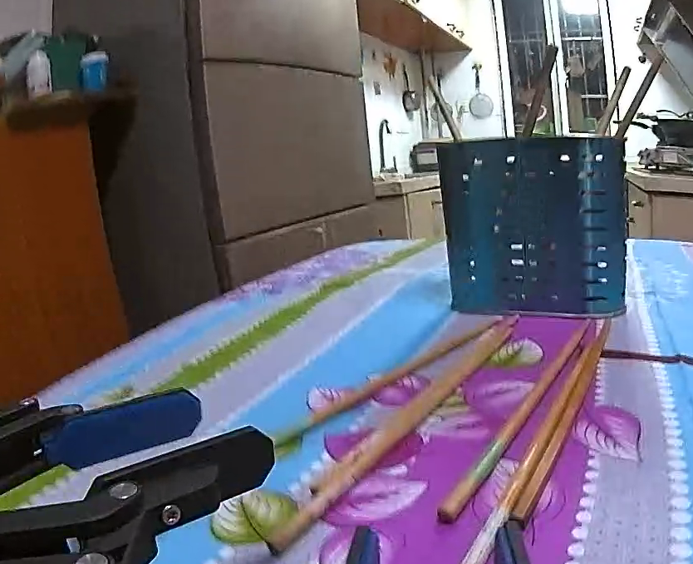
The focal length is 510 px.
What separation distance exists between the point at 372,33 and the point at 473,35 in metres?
0.923

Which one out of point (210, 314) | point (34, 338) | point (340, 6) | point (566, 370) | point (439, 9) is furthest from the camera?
point (439, 9)

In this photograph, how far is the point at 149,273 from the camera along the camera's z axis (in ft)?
3.484

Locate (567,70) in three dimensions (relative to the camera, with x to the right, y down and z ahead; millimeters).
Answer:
(1421, -1547, 3115)

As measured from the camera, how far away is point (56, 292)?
2.802 ft

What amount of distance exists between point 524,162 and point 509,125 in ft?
10.779

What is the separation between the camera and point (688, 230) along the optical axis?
132.6 centimetres

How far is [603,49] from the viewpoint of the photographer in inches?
116.61

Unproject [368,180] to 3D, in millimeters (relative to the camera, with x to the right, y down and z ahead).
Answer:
(51, -267, 1338)

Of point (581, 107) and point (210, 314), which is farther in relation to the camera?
point (581, 107)

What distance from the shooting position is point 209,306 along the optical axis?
23.48 inches

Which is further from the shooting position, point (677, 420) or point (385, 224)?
point (385, 224)

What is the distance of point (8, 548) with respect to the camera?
0.080m

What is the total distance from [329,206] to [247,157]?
0.279m

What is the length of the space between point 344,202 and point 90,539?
1.170 m

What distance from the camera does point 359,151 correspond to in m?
1.298

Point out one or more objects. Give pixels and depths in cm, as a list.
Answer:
- blue perforated utensil holder (536,227): 36.6 cm
- tall fridge (268,86): 99.2 cm

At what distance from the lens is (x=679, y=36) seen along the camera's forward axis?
1.837 metres
